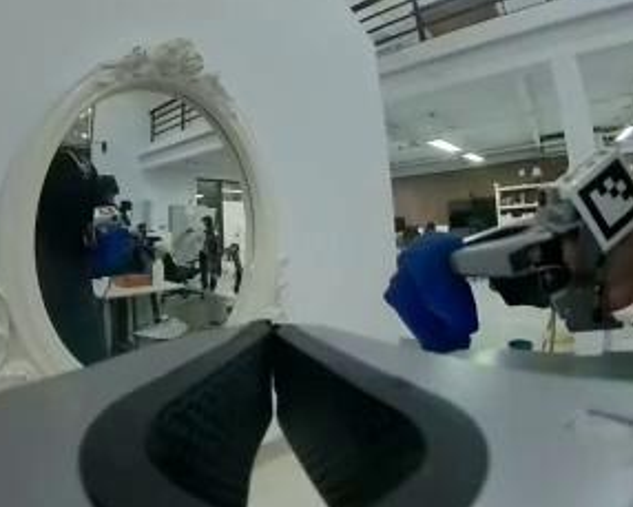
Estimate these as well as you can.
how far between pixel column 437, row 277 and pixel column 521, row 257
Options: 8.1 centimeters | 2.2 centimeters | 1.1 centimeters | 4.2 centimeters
8.1 centimeters
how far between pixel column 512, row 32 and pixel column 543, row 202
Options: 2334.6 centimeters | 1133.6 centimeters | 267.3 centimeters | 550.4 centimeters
267.3 centimeters
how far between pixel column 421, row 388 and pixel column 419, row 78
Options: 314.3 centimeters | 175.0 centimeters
314.3 centimeters
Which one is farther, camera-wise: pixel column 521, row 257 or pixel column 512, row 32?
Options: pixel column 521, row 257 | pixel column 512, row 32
pixel column 512, row 32
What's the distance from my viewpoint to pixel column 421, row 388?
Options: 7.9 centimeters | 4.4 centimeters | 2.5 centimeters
7.9 centimeters
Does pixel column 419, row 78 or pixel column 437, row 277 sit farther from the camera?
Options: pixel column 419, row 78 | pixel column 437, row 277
pixel column 419, row 78
